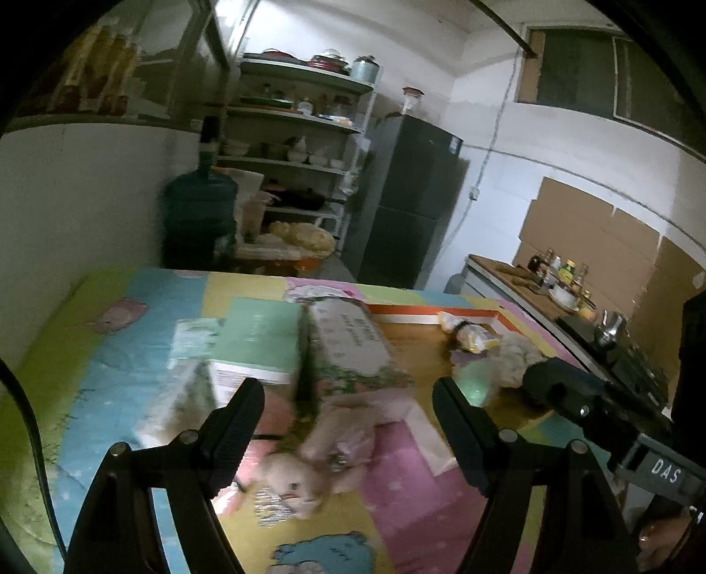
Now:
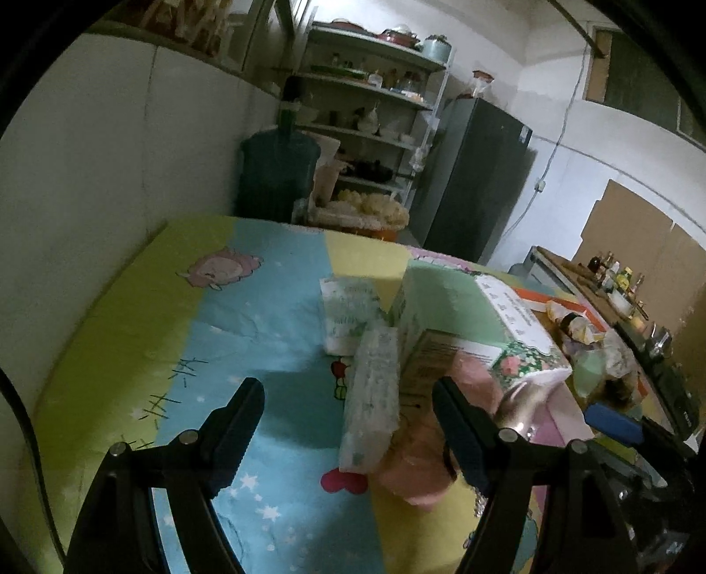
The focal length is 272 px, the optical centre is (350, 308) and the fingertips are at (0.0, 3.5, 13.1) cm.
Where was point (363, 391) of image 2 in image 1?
[149, 407]
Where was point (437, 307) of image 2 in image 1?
[233, 340]
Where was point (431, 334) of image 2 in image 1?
[219, 364]
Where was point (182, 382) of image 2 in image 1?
[80, 405]
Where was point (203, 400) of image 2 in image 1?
[89, 417]
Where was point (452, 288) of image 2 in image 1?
[263, 319]
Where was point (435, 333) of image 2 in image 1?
[222, 363]
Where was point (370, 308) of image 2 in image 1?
[204, 343]
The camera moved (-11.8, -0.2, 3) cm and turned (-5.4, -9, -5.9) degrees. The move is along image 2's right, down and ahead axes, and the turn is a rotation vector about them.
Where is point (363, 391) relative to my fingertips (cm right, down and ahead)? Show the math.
Same point in image 1: (149, 407)
Lens distortion: too large to triangulate
Depth by eye ≈ 12.4 cm
Right of the camera = (x − centre x) × depth / focal length = (363 − 350) × 12.4 / 272 = 0.6 cm
Down from the camera = (y − centre y) × depth / focal length = (391 − 308) × 12.4 / 272 = 3.8 cm
Offset = (right, down, depth) − fingertips = (0.6, 3.8, 12.4) − (0.0, 3.5, 13.1) = (0.6, 0.3, -0.7) cm
Between the fingers? yes
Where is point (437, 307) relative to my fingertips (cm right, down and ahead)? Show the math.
Same point in image 1: (233, 340)
Lens distortion: too large to triangulate
Depth by eye ≈ 17.4 cm
Right of the camera = (x − centre x) × depth / focal length = (437 − 350) × 17.4 / 272 = 5.6 cm
Down from the camera = (y − centre y) × depth / focal length = (307 − 308) × 17.4 / 272 = -0.1 cm
Offset = (right, down, depth) − fingertips = (5.6, -0.1, 17.4) − (0.0, 3.5, 13.1) = (5.6, -3.6, 4.3) cm
Between the fingers? no
